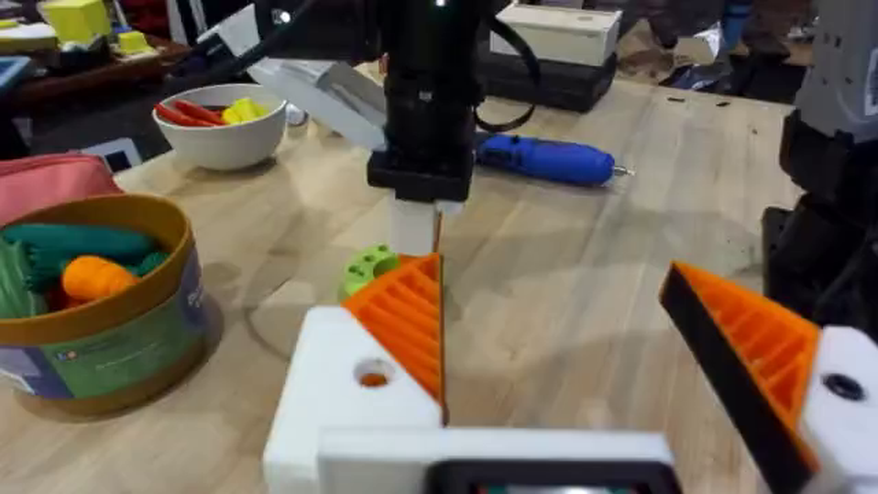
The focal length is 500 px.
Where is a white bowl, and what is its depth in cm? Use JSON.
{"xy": [229, 146], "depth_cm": 56.2}
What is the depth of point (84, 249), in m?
0.346
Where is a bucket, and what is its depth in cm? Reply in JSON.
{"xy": [96, 356], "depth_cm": 29.3}
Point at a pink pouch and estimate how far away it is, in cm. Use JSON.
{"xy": [47, 180], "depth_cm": 44.7}
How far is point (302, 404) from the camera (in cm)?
12.2
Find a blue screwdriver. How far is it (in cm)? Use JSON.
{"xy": [574, 163], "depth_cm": 56.3}
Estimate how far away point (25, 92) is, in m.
1.165
